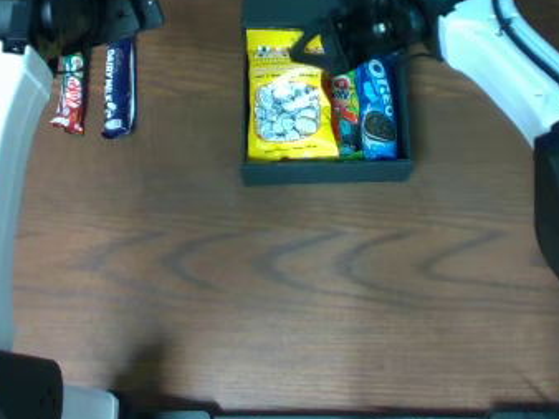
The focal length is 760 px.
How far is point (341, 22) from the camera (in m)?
0.78
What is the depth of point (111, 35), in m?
0.65
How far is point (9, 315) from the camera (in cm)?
43.8
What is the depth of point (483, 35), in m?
0.61
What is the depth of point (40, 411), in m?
0.45
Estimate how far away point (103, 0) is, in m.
0.64
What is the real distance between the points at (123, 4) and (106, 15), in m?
0.02
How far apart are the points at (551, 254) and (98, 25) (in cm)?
40.8
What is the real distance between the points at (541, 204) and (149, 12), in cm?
37.1
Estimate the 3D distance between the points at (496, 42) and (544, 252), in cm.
16.9
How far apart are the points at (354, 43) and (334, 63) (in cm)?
3.0
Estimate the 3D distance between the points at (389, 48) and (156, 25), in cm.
24.4
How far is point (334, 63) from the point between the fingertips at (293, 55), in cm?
9.6
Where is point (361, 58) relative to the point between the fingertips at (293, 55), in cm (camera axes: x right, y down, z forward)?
7.5, 1.1, -7.0
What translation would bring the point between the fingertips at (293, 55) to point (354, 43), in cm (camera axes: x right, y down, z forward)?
6.8, -0.3, -7.9
